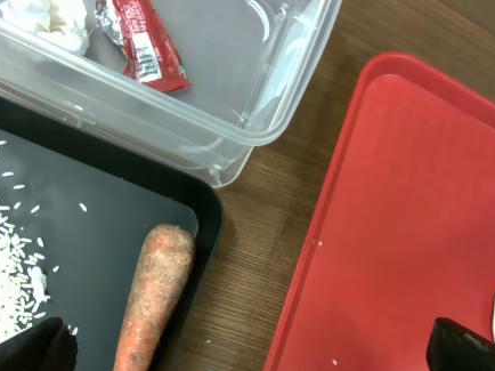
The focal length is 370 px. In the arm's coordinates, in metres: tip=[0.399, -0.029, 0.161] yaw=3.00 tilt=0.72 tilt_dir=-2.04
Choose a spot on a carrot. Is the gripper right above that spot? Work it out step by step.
Carrot: at (149, 301)
Going straight down, the gripper lands at: (183, 307)
Gap right in the image ≈ -0.022 m
Gap up in the image ≈ 0.003 m
Image right, in the arm's axes = (cos(yaw), sin(yaw)) = (cos(3.00), sin(3.00)) = (-0.990, 0.141)
Image up, in the arm's axes = (-sin(yaw), cos(yaw)) = (-0.141, -0.990)
Move = gap right * image right + gap up * image up = -0.022 * (-0.990, 0.141) + 0.003 * (-0.141, -0.990) = (0.021, -0.006) m
New position = tip + move = (0.399, -0.029) + (0.021, -0.006) = (0.420, -0.035) m
Length of the move = sqrt(0.021^2 + (-0.006)^2) = 0.022 m
Lined up (within 0.02 m)? 0.022 >= 0.02, so no
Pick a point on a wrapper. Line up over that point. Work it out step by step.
Wrapper: at (143, 40)
Going straight down, the gripper lands at: (183, 307)
Gap right in the image ≈ -0.039 m
Gap up in the image ≈ 0.187 m
Image right, in the arm's axes = (cos(yaw), sin(yaw)) = (cos(3.00), sin(3.00)) = (-0.990, 0.141)
Image up, in the arm's axes = (-sin(yaw), cos(yaw)) = (-0.141, -0.990)
Move = gap right * image right + gap up * image up = -0.039 * (-0.990, 0.141) + 0.187 * (-0.141, -0.990) = (0.012, -0.191) m
New position = tip + move = (0.399, -0.029) + (0.012, -0.191) = (0.411, -0.220) m
Length of the move = sqrt(0.012^2 + (-0.191)^2) = 0.191 m
Lined up before moving (within 0.02 m)? 0.191 >= 0.02, so no
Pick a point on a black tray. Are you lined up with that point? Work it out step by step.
Black tray: at (115, 194)
Going straight down, the gripper lands at: (183, 307)
Gap right in the image ≈ -0.049 m
Gap up in the image ≈ 0.076 m
Image right, in the arm's axes = (cos(yaw), sin(yaw)) = (cos(3.00), sin(3.00)) = (-0.990, 0.141)
Image up, in the arm's axes = (-sin(yaw), cos(yaw)) = (-0.141, -0.990)
Move = gap right * image right + gap up * image up = -0.049 * (-0.990, 0.141) + 0.076 * (-0.141, -0.990) = (0.038, -0.082) m
New position = tip + move = (0.399, -0.029) + (0.038, -0.082) = (0.437, -0.111) m
Length of the move = sqrt(0.038^2 + (-0.082)^2) = 0.090 m
Lined up (within 0.02 m)? 0.090 >= 0.02, so no
